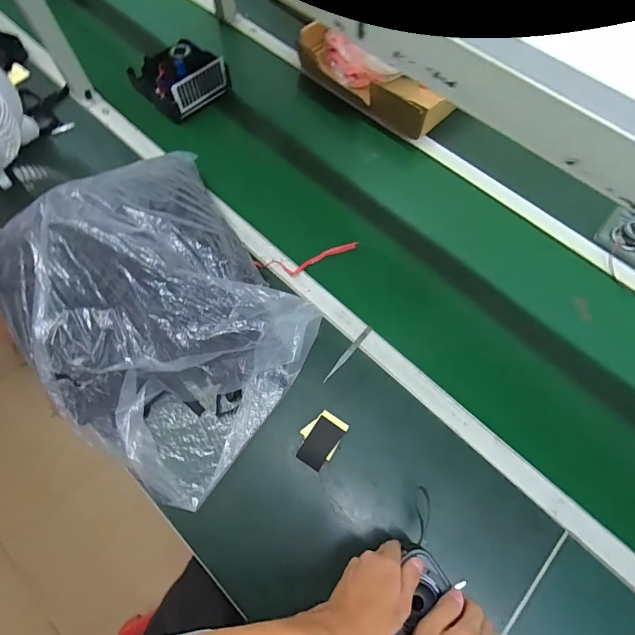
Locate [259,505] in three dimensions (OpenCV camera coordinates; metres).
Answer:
(-0.088, 0.282, 0.579)

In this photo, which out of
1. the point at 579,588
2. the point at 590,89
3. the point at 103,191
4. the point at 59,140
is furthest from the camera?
the point at 59,140

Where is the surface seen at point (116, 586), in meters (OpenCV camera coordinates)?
(-0.635, 0.851, 1.216)

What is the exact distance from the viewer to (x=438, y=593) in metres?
0.461

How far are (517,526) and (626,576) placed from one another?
0.154 metres

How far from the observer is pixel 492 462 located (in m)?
0.615

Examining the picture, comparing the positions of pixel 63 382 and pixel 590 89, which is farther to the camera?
pixel 63 382

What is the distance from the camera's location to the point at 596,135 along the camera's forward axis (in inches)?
9.29

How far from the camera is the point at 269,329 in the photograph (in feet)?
1.777

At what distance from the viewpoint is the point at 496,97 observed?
0.861ft

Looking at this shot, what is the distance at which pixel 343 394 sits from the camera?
0.640m

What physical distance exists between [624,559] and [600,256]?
513mm

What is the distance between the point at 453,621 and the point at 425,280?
0.572m

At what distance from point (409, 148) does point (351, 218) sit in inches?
7.89

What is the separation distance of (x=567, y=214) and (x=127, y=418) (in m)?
0.910

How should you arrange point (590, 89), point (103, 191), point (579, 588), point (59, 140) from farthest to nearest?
point (59, 140)
point (103, 191)
point (579, 588)
point (590, 89)

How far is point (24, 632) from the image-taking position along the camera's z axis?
42.63 inches

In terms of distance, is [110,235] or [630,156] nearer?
[630,156]

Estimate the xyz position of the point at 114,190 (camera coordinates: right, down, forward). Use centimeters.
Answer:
(-32.7, -20.5, 62.1)

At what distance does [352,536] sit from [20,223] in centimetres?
72.6

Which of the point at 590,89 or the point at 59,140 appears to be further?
the point at 59,140

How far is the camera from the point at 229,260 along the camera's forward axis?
627mm

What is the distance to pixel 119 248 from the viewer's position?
1.817 ft
